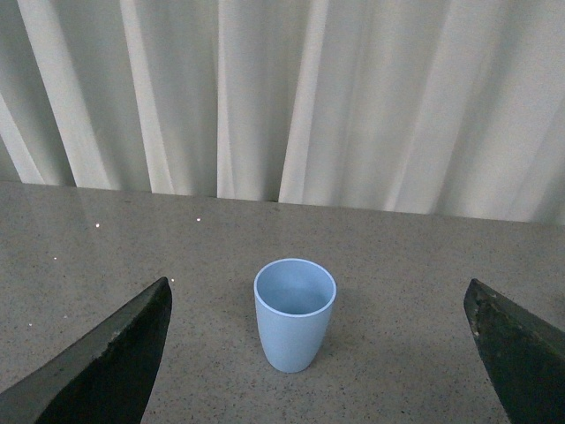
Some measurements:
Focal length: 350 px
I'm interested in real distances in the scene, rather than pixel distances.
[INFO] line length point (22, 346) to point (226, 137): 15.6 in
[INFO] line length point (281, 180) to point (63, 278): 15.1 in
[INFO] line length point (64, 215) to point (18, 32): 11.7 in
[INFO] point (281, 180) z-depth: 26.2 in
